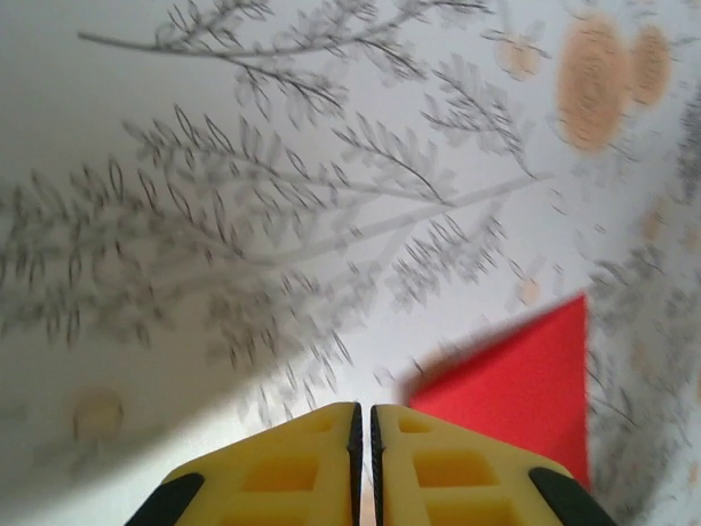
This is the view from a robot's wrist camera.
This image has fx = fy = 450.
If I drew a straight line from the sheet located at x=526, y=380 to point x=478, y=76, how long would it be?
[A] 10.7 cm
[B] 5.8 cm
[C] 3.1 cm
[A]
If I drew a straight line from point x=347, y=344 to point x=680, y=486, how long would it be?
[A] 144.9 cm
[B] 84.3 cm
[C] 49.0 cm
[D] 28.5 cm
[D]
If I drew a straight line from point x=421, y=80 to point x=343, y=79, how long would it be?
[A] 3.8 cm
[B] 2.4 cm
[B]
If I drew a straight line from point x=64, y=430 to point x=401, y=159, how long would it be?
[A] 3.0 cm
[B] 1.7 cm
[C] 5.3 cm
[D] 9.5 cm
[D]
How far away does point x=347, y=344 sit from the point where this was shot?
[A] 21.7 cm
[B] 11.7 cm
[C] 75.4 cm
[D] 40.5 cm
[B]
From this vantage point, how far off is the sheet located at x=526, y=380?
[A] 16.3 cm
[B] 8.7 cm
[A]
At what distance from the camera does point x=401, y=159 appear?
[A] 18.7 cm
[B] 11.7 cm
[B]
